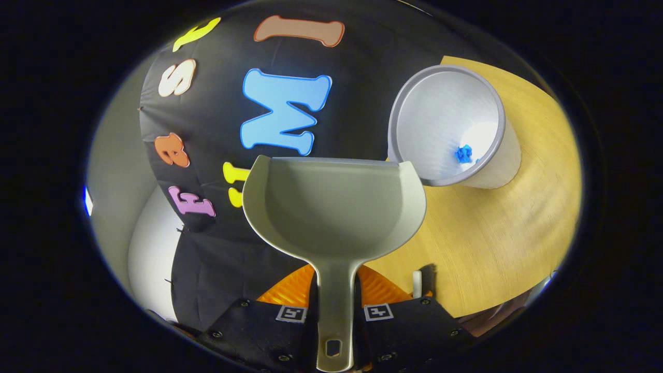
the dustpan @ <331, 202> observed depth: 6 inches
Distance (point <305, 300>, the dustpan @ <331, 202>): 4 inches
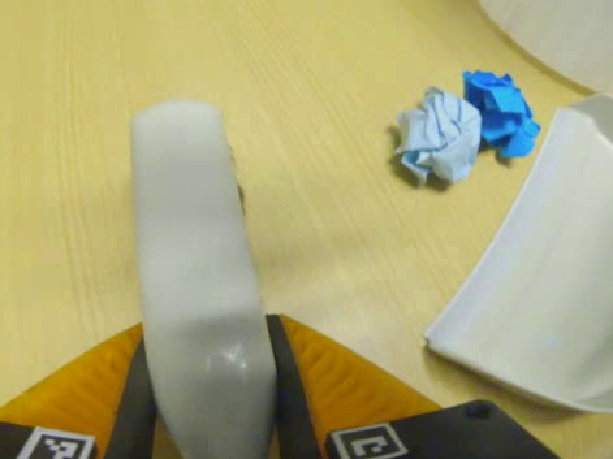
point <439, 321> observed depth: 7 inches
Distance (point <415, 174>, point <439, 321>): 3 inches
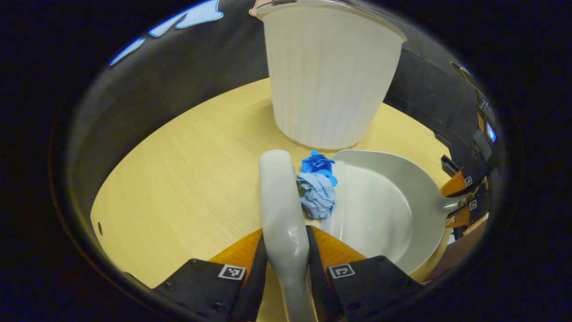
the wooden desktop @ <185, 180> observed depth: 8 inches
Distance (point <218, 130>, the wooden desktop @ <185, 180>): 6 inches
